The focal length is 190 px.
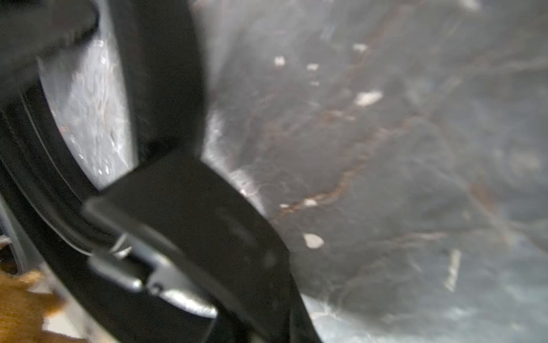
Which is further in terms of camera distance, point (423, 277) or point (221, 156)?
point (221, 156)

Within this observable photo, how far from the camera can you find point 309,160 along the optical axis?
0.07 metres

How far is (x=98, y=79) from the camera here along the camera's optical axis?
0.12 metres

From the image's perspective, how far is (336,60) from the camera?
0.200 feet

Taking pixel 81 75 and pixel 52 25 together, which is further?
pixel 81 75

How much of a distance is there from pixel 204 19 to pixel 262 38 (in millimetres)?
27

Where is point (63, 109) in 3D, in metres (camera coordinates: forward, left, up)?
(0.149, 0.157, 0.045)

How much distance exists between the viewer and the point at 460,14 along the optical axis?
4.7 cm

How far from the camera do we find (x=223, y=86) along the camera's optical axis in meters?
0.08

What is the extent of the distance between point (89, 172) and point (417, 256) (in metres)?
0.22

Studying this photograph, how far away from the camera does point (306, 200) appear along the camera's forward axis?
0.08 metres

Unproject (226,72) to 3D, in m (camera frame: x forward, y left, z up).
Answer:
(0.079, 0.016, 0.038)

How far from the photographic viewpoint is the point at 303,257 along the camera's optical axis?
0.09 meters

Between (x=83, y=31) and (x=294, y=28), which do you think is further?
(x=83, y=31)

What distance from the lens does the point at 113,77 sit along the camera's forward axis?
11.0 cm

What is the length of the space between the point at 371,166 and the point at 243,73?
57 millimetres

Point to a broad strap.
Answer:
(165, 74)
